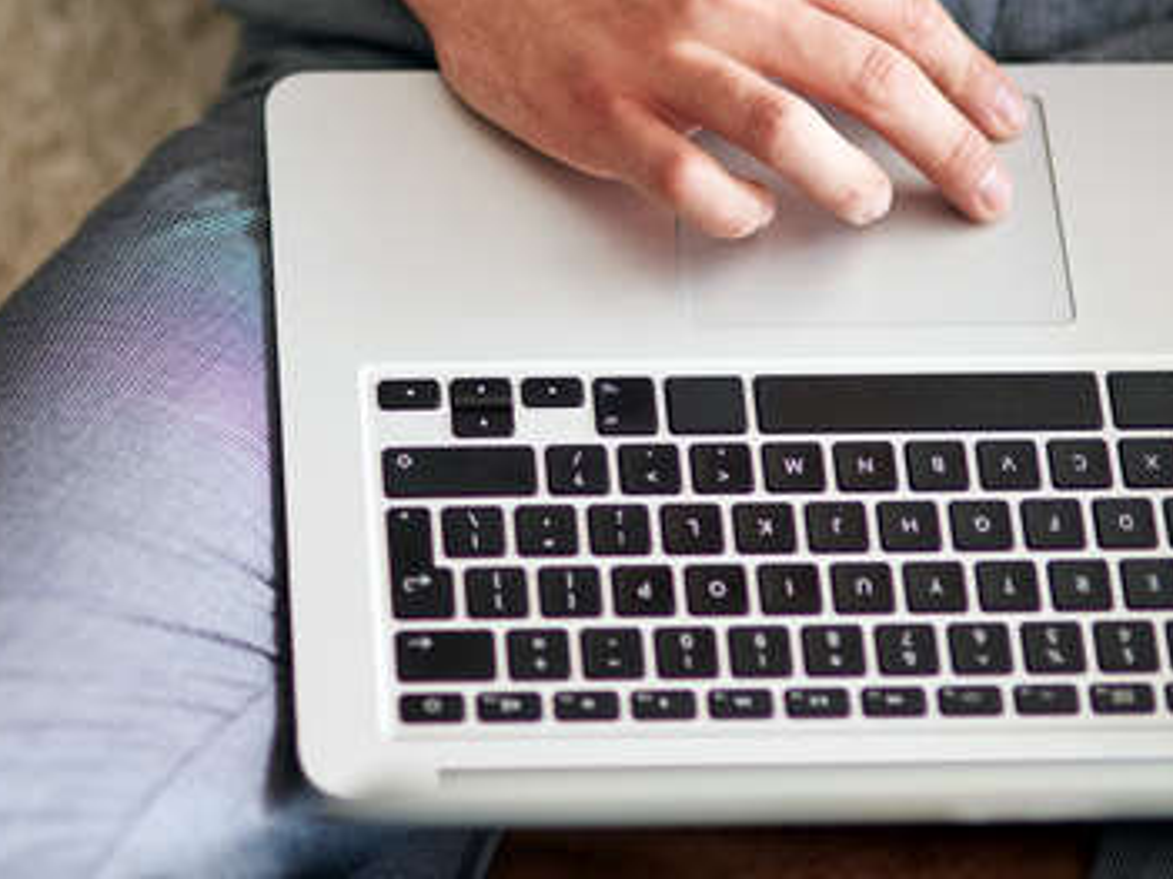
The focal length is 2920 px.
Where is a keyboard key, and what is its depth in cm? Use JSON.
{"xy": [927, 402], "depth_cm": 78.6}
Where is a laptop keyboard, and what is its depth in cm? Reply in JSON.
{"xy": [837, 549], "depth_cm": 77.1}
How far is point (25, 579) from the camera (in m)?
0.76
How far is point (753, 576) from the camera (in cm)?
76.8
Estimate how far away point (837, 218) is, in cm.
81.3
